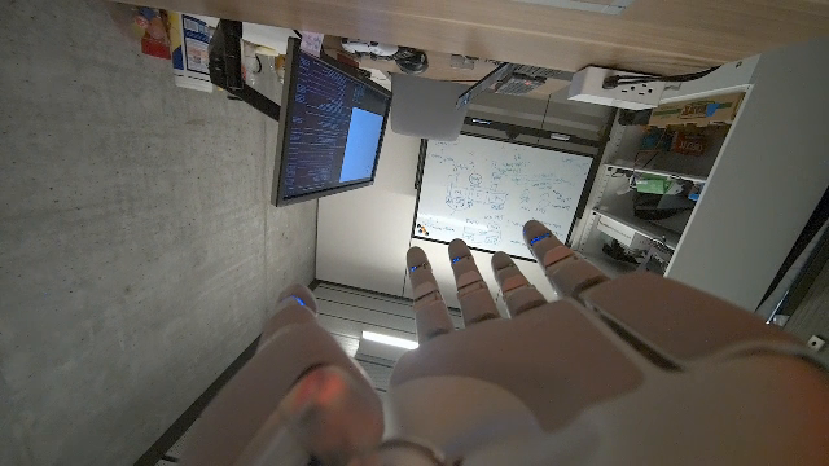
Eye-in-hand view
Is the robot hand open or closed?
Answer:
Open, with fingers extended.
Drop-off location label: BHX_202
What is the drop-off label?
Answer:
The drop-off label is BHX_202.
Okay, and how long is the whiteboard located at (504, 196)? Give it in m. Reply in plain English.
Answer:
Lengthwise, the whiteboard located at (504, 196) comes in at around 1.14 m.
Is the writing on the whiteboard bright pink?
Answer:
No, it's mostly blue.
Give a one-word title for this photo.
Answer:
Workspace
